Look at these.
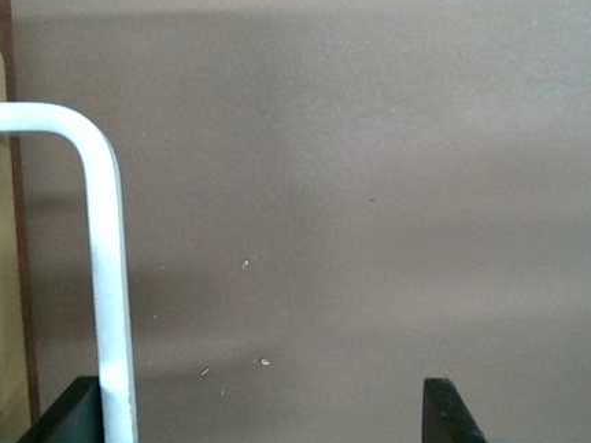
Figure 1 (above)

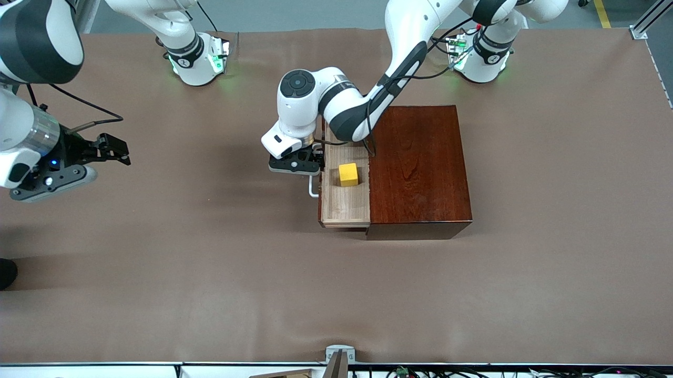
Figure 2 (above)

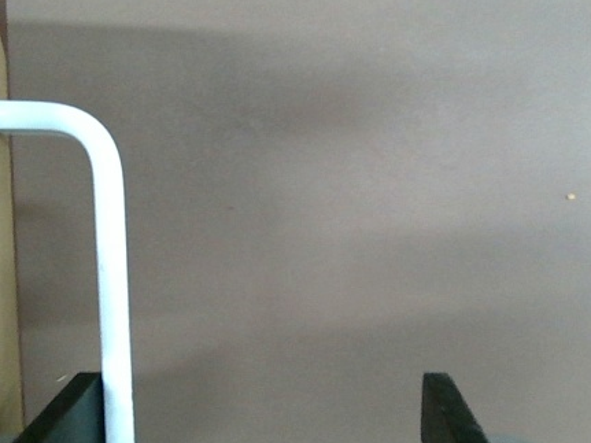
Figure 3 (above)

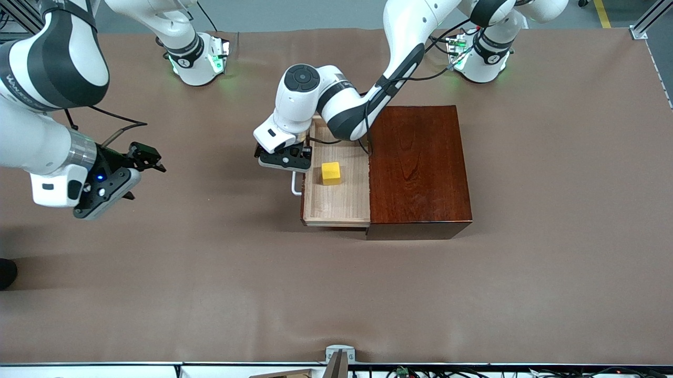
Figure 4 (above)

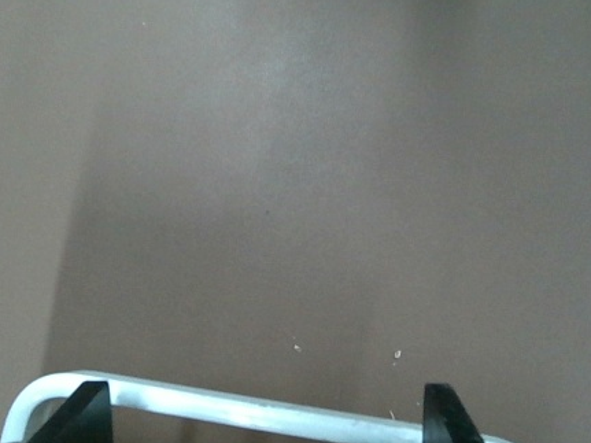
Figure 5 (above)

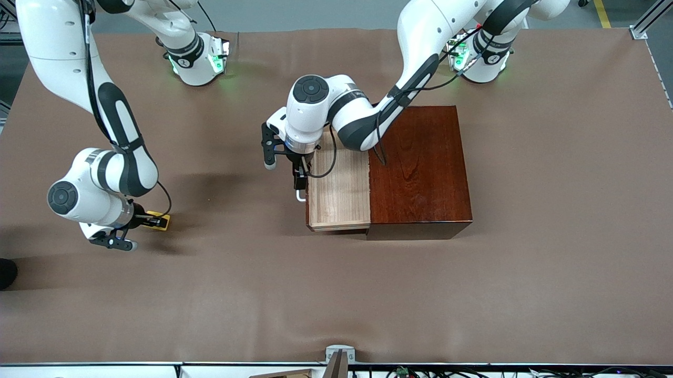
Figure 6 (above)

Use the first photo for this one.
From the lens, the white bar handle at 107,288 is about 5.3 inches away.
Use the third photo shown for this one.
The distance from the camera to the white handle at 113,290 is 5.3 inches.
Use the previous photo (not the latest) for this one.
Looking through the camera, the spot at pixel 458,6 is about 11.8 inches away.
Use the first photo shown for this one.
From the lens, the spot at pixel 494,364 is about 11.9 inches away.
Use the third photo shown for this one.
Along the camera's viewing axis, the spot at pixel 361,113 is 12.9 inches out.
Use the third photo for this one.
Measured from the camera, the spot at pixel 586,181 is 14.7 inches away.
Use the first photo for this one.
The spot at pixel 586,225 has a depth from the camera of 11.9 inches.
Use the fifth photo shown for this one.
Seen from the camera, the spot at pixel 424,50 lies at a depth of 11.8 inches.
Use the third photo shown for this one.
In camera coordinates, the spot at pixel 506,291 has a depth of 14.1 inches.
